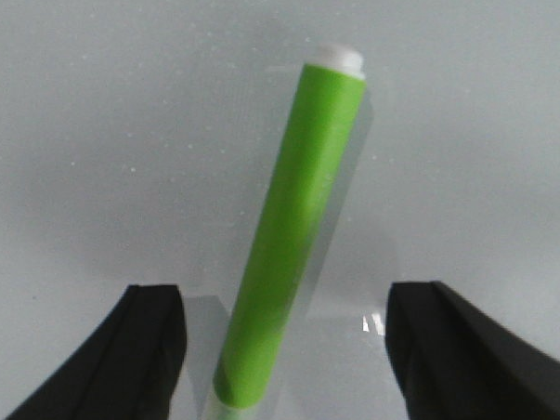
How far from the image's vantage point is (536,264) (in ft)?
0.42

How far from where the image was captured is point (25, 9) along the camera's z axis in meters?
0.13

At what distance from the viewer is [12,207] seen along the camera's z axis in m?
0.14

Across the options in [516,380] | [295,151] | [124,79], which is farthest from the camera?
[124,79]

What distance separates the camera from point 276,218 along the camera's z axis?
113 mm

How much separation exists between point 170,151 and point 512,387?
0.328ft

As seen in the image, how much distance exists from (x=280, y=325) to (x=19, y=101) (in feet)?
0.32

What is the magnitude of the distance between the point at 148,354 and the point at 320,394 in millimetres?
76

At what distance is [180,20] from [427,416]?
0.361ft

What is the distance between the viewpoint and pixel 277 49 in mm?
122

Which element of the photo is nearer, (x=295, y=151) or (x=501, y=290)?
(x=295, y=151)

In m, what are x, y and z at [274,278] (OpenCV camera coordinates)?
(-0.001, 0.017, 0.115)

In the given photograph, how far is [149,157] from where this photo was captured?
133 mm

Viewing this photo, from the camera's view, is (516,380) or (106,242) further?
(106,242)

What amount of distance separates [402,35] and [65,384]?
0.11 m

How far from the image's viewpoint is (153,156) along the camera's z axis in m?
0.13

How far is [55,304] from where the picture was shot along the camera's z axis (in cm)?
14.7

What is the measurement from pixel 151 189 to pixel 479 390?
9.8 centimetres

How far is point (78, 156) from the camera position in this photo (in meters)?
0.14

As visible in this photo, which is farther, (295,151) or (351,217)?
(351,217)

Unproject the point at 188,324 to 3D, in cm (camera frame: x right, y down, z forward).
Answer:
(-2.8, 3.6, 14.4)

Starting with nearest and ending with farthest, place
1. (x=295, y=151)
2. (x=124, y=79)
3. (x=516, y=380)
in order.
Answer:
(x=516, y=380) < (x=295, y=151) < (x=124, y=79)

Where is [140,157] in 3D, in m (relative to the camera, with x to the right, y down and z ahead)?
(-0.041, -0.015, 0.133)
